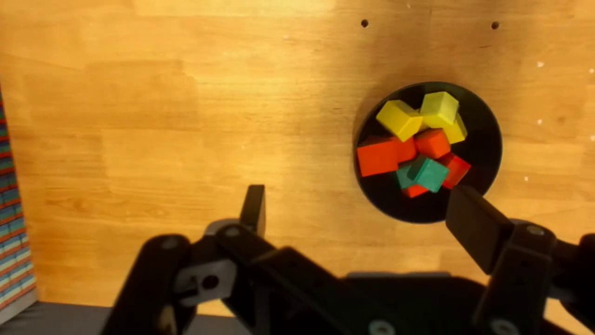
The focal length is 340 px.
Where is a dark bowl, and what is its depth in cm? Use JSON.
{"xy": [422, 210], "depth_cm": 43.1}
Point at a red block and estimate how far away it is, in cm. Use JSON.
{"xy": [451, 161], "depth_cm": 42.0}
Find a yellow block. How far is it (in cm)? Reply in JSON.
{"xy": [397, 117], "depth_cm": 40.7}
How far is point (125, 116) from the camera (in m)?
0.489
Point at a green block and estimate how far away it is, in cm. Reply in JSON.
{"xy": [428, 172], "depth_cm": 40.8}
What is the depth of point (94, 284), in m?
0.563
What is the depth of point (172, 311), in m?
0.086
